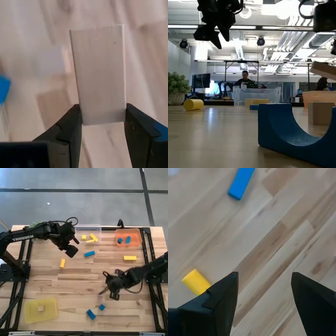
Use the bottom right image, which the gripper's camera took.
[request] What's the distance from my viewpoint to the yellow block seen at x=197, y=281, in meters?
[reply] ~0.258 meters.
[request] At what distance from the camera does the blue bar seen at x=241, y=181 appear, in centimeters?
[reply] ~27.5 centimeters.
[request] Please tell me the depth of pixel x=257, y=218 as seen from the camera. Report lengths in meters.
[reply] ~0.307 meters.
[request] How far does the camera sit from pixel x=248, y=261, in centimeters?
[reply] ~31.0 centimeters.
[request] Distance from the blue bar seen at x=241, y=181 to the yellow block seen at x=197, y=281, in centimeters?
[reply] ~19.4 centimeters.
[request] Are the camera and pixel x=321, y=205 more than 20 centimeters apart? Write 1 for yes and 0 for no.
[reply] 1
